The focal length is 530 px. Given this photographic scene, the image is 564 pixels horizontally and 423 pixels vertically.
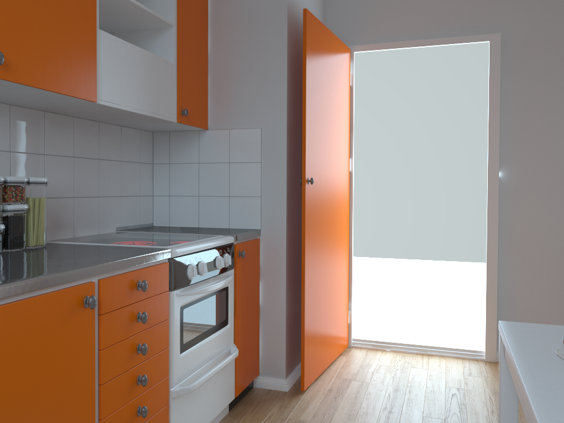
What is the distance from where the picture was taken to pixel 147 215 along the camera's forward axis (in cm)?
301

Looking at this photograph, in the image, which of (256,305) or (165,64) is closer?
(165,64)

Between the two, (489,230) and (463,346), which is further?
(463,346)

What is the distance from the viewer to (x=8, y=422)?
1218 millimetres

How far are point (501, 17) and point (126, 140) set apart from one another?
7.91ft

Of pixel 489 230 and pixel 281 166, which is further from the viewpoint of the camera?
pixel 489 230

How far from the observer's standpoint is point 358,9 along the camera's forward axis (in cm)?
357

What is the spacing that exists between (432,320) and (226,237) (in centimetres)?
712

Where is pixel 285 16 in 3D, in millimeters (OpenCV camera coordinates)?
(20, -1037, 2782)

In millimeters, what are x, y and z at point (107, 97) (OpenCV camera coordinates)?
(-694, -452, 2067)

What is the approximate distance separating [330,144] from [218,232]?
0.94 m

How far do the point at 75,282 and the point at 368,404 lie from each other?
178 centimetres

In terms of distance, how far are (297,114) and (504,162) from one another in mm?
1372

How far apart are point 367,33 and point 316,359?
2146 millimetres

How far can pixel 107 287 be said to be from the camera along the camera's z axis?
1.57m

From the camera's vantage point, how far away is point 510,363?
111cm

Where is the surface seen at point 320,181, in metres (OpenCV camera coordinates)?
(0.22, -0.17, 3.00)

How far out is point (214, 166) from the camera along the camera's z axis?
2.93 meters

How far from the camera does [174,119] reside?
8.49 feet

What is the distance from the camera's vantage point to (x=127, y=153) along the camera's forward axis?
2.81 m

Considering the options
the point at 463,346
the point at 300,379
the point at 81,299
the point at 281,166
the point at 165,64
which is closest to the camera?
the point at 81,299

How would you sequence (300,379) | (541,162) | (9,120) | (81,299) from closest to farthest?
(81,299), (9,120), (300,379), (541,162)

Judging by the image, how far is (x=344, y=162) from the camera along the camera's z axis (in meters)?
3.45
